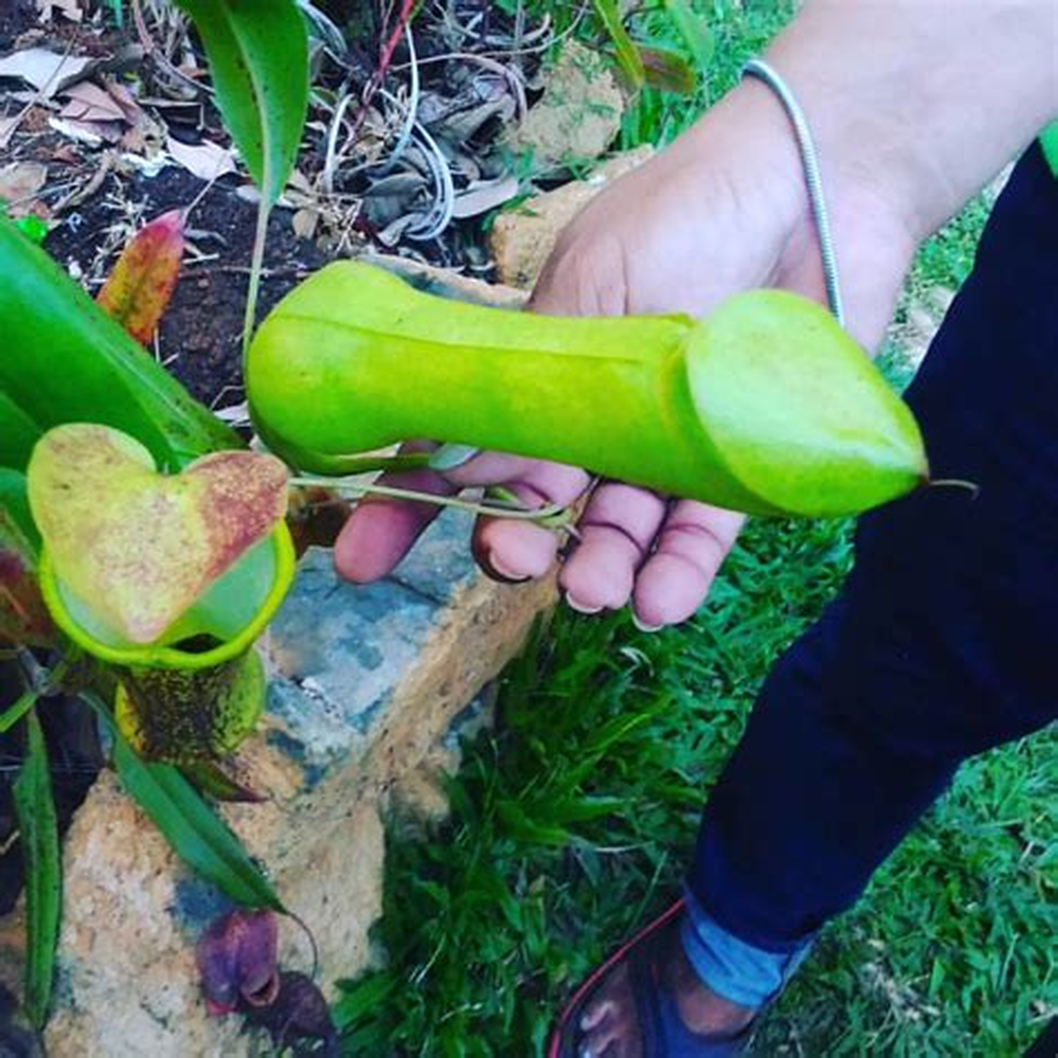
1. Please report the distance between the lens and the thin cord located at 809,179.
0.683 meters
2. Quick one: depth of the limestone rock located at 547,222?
0.922 meters
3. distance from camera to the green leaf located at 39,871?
0.679 meters
